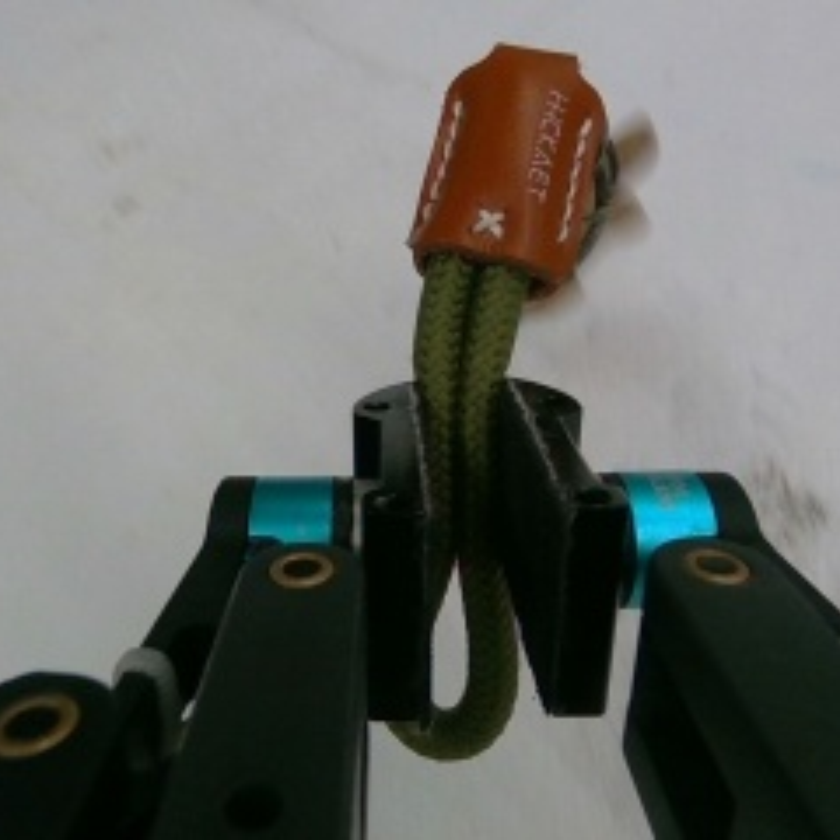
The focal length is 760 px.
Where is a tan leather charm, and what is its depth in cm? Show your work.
Location: (523, 131)
Endpoints: (435, 147), (592, 185)
Size in the image = √((592 - 435)² + (185 - 147)²) = 162 px
Physical size ≈ 1.9 cm
Distance = focal length × physical size / size in the image = 760 × 1.9 / 162 = 8.9 cm
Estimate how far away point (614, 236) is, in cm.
21.8
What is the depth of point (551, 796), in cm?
15.6
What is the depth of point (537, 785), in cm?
15.7
